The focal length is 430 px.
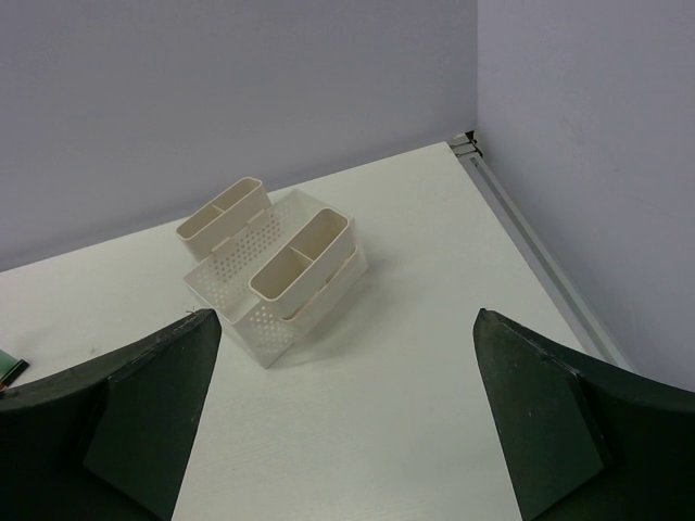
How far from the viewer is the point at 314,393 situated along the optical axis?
49.1cm

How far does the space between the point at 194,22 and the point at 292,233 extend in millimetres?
328

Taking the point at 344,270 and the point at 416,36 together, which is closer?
the point at 344,270

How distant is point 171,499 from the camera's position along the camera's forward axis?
110 mm

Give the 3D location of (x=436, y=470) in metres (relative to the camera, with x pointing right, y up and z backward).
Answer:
(0.088, -0.202, -0.406)

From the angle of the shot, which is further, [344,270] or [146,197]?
[146,197]

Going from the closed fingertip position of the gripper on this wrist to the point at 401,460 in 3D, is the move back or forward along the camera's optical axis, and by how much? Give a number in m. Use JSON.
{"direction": "forward", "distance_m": 0.271}

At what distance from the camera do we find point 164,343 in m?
0.108

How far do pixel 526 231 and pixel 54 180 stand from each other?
77.5cm

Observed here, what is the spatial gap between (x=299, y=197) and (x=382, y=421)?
12.51 inches

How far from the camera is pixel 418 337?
0.510m

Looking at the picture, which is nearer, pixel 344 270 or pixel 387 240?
pixel 344 270

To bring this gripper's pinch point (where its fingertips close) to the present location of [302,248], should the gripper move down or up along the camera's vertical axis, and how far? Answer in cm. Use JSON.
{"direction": "up", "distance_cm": 3.3}

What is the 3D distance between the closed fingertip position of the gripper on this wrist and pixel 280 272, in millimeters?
328

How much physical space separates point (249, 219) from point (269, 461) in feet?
0.967

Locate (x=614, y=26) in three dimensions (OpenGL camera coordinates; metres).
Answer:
(0.245, 0.211, -0.383)

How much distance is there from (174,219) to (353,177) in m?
0.360

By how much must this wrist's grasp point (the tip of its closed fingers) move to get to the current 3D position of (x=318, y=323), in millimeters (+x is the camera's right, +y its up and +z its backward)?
(-33, -63, -406)

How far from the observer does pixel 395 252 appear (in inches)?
24.08

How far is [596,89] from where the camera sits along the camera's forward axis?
428 millimetres

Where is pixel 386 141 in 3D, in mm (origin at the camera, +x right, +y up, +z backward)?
(78, 216, -788)

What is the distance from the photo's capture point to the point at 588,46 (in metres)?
0.422

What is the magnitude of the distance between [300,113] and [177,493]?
2.231 feet

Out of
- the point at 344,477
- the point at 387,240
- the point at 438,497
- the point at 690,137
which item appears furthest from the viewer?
the point at 387,240

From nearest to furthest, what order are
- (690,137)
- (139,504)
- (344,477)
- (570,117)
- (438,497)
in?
(139,504), (690,137), (438,497), (344,477), (570,117)

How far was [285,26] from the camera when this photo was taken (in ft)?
2.039

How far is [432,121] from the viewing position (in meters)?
0.772
